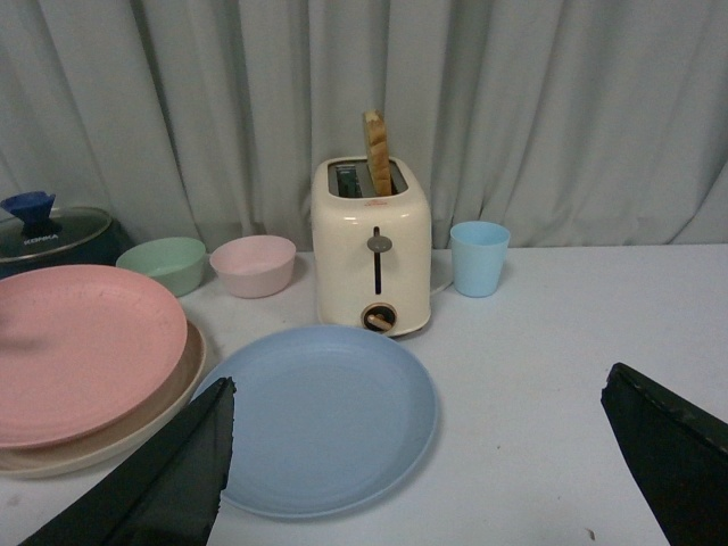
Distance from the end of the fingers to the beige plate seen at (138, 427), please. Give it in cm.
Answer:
The fingertips are 38.8 cm from the beige plate seen at (138, 427).
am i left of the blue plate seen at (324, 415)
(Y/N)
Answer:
N
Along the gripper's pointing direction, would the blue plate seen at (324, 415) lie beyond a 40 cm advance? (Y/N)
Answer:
N
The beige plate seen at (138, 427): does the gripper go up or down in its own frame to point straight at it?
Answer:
In the gripper's own frame, the vertical direction toward the beige plate seen at (138, 427) is down.
